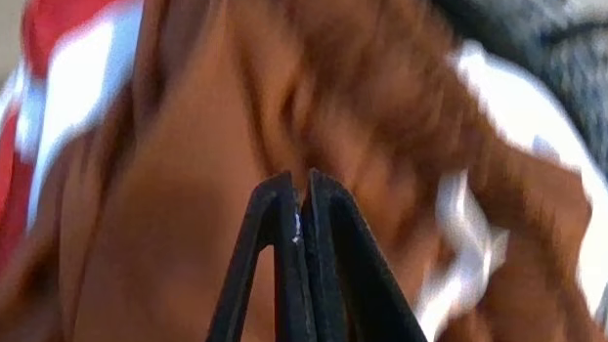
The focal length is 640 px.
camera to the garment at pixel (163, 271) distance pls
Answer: 20.4 cm
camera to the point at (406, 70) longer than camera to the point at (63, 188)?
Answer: no
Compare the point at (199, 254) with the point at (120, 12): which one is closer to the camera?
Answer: the point at (199, 254)
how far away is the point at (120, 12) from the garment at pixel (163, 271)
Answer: 12.4 cm
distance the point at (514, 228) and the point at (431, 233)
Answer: 3.1 cm
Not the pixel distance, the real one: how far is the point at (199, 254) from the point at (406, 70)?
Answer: 8.6 cm
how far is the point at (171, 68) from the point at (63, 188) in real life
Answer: 6.7 cm
